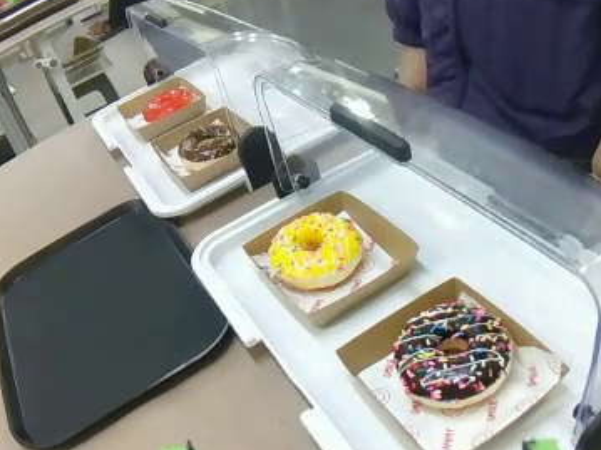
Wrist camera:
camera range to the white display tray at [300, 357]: 52.0 centimeters
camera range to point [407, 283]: 56.6 centimeters
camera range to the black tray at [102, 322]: 64.6 centimeters
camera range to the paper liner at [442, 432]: 41.8 centimeters
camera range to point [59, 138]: 110.2 centimeters
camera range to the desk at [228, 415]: 50.4 centimeters
